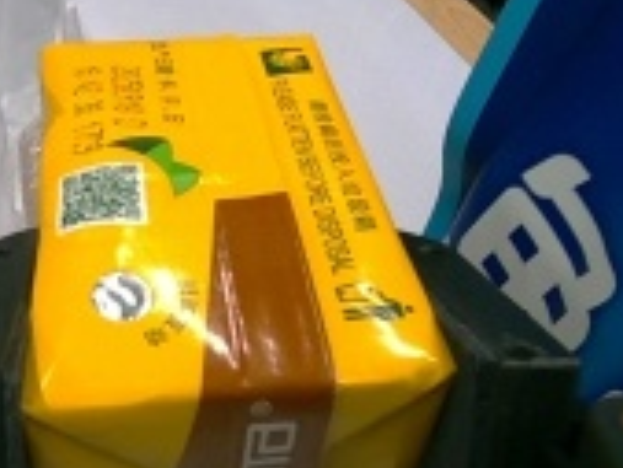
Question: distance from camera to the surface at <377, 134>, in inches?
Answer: 15.6 inches.

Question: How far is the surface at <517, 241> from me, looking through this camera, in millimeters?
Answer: 149 millimeters.

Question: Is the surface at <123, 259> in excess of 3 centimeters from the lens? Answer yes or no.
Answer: Yes.

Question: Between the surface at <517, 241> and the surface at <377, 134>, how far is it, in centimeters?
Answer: 25.2 centimeters.

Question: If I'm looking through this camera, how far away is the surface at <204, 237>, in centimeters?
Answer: 6.9 centimeters.

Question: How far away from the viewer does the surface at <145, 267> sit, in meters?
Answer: 0.066 meters.

